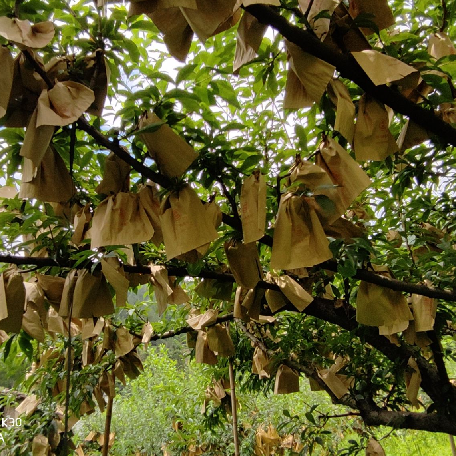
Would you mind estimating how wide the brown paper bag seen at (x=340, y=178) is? 15.6 centimeters
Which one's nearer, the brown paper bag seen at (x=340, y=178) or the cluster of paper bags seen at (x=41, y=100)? the cluster of paper bags
